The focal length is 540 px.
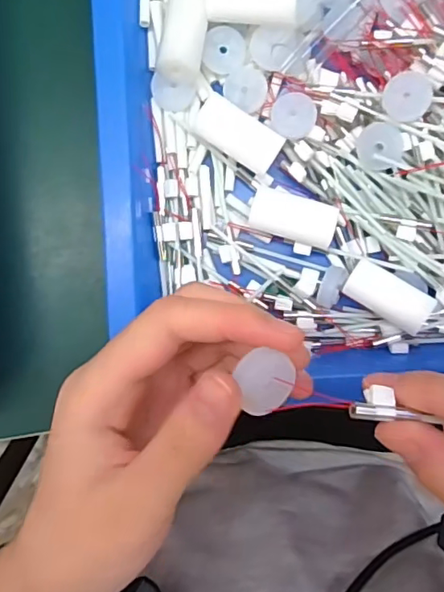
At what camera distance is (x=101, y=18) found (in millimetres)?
238

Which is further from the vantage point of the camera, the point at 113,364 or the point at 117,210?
the point at 117,210

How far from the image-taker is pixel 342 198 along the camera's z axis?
9.99 inches

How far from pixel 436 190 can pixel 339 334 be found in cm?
8.1

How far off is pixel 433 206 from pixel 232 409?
156 millimetres

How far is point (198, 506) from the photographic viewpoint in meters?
0.393

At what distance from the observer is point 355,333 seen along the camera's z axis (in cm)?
26.0

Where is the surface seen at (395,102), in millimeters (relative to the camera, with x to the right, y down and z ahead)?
(77, -86, 236)

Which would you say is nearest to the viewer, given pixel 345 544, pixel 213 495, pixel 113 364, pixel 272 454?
pixel 113 364

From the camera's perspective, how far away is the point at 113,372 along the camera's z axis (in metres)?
0.170

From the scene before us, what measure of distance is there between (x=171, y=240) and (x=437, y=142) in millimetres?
130

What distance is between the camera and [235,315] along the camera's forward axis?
16.1 cm

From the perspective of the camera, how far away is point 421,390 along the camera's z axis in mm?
165

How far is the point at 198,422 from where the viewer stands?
6.09 inches

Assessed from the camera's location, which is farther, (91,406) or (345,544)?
(345,544)

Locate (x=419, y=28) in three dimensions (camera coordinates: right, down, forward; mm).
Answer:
(90, -121, 239)

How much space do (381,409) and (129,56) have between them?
192 mm

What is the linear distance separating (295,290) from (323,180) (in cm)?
5.5

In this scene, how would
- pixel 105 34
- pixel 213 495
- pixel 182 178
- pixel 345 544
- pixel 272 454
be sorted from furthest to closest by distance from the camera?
pixel 272 454
pixel 213 495
pixel 345 544
pixel 182 178
pixel 105 34

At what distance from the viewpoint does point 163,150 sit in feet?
0.857

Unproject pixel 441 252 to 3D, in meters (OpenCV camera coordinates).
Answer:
(0.106, -0.021, 0.254)

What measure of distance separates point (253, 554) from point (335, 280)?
199mm
